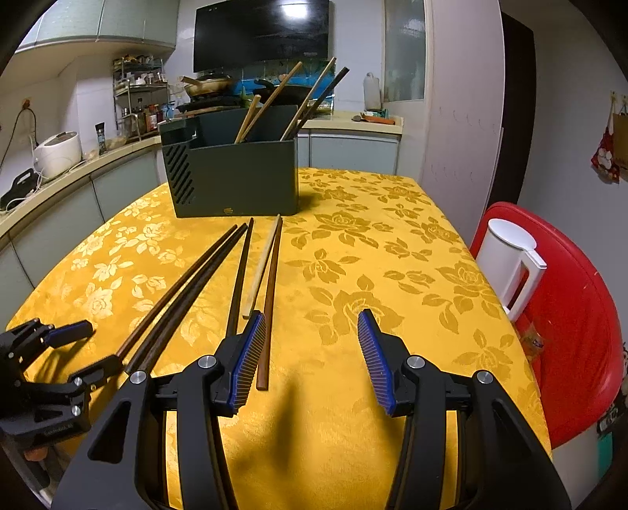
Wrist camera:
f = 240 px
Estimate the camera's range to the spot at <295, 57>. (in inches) It's roughly 40.7 in from the lens.
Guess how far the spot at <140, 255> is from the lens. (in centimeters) Roughly 27.2 cm.
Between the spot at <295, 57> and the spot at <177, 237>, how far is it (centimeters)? Roughly 134.0 cm.
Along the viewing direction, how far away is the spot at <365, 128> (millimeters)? 890 mm.
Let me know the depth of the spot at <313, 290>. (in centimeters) About 23.0 cm.
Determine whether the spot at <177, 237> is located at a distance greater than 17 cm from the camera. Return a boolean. true
